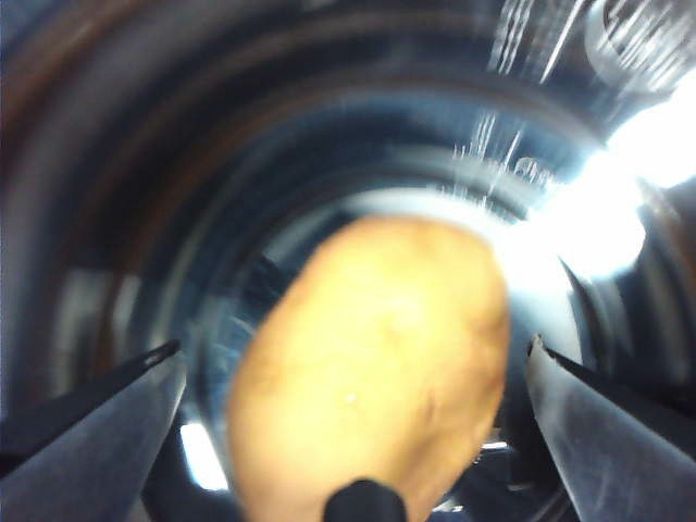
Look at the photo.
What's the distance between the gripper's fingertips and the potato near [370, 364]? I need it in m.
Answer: 0.038 m
